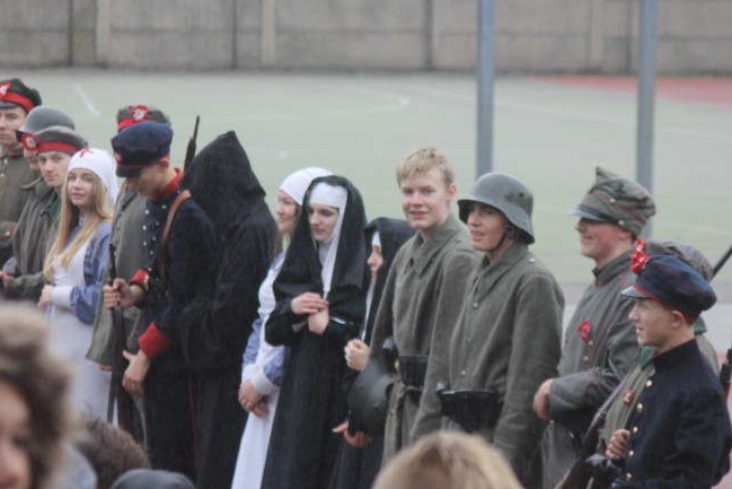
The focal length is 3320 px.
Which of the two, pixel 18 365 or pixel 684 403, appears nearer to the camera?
pixel 18 365

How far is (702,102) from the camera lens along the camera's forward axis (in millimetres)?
65591

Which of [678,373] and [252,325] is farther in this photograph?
[252,325]

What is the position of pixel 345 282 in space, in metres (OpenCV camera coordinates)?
(-0.09, 0.16, 14.13)

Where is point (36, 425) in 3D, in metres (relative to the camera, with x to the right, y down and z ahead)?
(-0.40, 0.22, 4.02)

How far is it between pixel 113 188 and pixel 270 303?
205 centimetres

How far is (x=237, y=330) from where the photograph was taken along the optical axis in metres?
14.9

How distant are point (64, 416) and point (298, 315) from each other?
32.4 feet

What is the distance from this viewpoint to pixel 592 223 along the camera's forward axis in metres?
11.9

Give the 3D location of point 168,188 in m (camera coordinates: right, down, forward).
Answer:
(-0.90, -0.26, 15.08)

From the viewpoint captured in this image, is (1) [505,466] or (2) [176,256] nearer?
(1) [505,466]

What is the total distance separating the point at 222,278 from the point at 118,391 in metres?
0.76

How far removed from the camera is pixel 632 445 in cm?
1020

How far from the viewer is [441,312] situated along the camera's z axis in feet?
41.8

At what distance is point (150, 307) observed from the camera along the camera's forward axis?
591 inches

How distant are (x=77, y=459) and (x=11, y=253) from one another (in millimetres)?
12235

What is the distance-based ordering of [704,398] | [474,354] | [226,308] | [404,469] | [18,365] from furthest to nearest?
[226,308] > [474,354] > [704,398] > [404,469] > [18,365]

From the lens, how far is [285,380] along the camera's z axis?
47.1 ft

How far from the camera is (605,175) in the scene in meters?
12.1

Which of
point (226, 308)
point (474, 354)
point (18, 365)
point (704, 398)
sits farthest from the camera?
point (226, 308)

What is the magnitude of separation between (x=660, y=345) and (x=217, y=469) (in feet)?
17.0

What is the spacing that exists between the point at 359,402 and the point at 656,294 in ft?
10.9

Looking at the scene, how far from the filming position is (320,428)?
14.3 m
